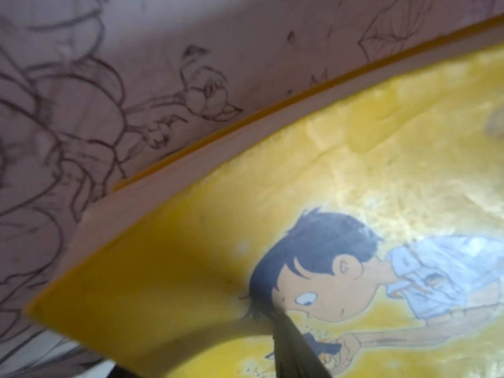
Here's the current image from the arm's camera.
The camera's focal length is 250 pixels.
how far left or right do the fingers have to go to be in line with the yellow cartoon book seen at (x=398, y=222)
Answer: Right 0.049 m.
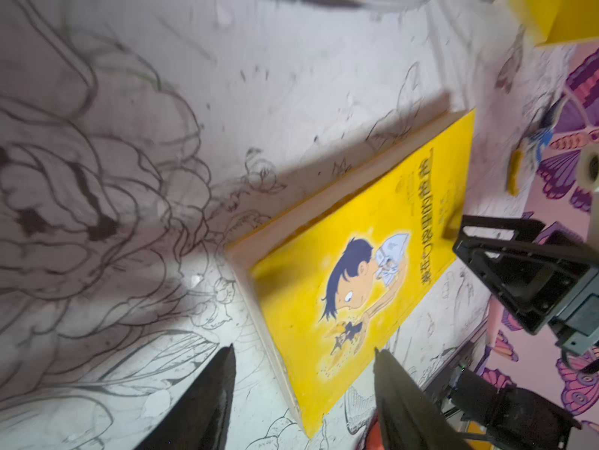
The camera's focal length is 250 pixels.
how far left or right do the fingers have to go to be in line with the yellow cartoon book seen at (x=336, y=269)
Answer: Right 0.019 m.
